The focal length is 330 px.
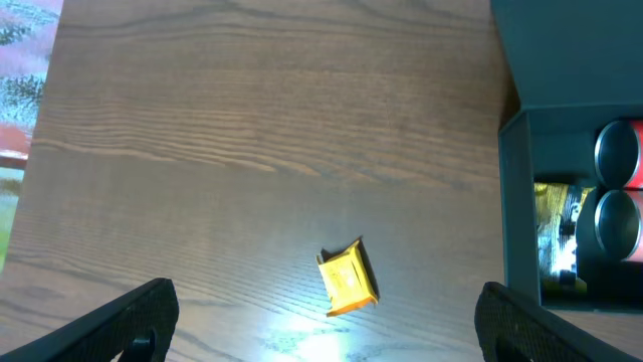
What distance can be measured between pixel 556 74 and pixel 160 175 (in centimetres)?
50.6

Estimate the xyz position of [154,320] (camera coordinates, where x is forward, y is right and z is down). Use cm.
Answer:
(8.5, -4.4, 3.6)

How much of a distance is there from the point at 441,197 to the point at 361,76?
185mm

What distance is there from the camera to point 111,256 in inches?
19.06

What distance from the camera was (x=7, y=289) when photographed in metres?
0.522

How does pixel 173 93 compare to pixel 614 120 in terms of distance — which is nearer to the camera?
pixel 614 120

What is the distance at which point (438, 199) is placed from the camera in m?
0.387

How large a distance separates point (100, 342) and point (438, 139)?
387mm

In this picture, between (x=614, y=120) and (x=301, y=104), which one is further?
(x=301, y=104)

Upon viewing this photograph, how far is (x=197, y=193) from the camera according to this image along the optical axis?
46.3 cm

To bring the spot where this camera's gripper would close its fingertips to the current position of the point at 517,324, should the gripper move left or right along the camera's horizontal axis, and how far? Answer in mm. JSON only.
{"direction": "right", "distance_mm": 46}

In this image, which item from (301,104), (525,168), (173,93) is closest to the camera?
(525,168)

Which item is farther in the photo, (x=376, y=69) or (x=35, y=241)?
(x=35, y=241)

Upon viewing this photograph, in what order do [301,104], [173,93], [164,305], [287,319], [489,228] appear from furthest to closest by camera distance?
[173,93]
[301,104]
[287,319]
[489,228]
[164,305]

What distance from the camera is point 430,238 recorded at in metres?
0.384

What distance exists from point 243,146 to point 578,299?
1.363ft

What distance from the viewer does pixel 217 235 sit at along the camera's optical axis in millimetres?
447

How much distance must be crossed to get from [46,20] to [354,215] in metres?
0.850

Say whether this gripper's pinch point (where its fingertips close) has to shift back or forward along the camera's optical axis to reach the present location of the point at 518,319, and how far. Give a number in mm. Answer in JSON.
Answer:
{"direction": "back", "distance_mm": 21}

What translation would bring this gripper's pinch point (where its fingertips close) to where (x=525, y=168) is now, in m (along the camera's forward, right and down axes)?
(0.211, 0.192, -0.045)

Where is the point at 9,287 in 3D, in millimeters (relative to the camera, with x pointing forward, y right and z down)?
(522, -507, 171)

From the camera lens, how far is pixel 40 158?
54.1cm

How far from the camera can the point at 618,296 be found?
328 mm

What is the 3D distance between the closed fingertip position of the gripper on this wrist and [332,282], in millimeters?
293

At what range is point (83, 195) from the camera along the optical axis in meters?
0.510

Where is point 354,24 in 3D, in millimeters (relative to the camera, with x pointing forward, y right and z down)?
(440, 41, -211)

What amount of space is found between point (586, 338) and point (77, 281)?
618mm
